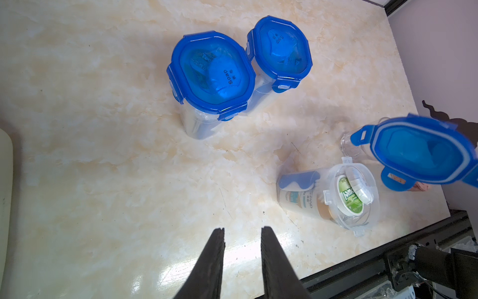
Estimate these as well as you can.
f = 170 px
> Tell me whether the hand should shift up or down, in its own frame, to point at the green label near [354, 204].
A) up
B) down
B)
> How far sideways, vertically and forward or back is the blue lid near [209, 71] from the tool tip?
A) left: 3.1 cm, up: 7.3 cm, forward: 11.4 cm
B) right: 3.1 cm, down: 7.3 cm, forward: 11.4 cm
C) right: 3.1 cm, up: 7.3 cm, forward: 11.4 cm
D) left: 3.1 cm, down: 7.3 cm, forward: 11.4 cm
A)
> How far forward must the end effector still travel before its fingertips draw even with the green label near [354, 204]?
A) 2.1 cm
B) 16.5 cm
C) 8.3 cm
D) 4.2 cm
C)
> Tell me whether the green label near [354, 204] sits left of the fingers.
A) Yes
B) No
B)
